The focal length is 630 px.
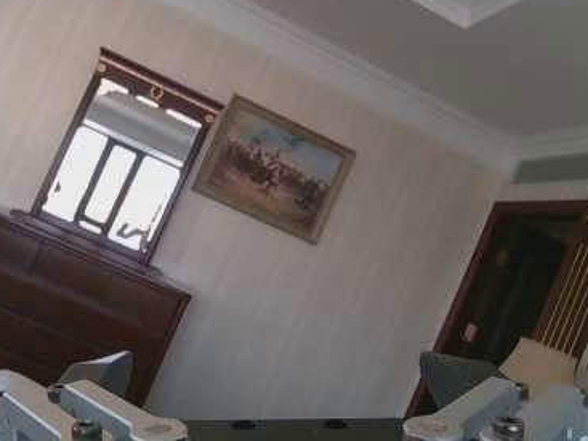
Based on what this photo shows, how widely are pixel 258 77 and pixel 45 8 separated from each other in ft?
4.059

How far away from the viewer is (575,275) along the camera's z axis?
3.058 meters

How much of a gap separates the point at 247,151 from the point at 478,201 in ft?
4.891

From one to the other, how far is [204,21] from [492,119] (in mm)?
1792

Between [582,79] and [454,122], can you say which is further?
[454,122]

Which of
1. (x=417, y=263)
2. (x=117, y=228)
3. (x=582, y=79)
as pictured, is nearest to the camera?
(x=582, y=79)

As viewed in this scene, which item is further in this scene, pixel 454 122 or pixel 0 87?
pixel 454 122

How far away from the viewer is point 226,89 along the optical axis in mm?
3616

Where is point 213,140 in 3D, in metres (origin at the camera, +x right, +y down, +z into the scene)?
(-0.464, -0.458, 3.591)

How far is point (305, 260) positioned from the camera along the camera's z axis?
3757 mm

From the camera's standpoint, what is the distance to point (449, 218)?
13.089ft

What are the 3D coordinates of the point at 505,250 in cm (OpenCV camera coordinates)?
(125.7, 18.2, 389.6)

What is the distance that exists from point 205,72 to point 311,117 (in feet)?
2.201

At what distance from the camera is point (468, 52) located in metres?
3.142

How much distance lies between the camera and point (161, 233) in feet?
11.456

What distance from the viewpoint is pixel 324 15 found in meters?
3.354

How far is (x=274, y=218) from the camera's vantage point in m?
3.695

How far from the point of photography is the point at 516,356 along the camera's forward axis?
269.4 cm

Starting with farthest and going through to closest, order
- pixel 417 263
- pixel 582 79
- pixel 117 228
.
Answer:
pixel 417 263 → pixel 117 228 → pixel 582 79

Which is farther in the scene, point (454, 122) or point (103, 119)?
point (454, 122)

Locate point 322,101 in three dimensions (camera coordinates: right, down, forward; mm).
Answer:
(162, -701, 3764)

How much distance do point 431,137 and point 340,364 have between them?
1.491m

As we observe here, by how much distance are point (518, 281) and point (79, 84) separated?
9.043ft
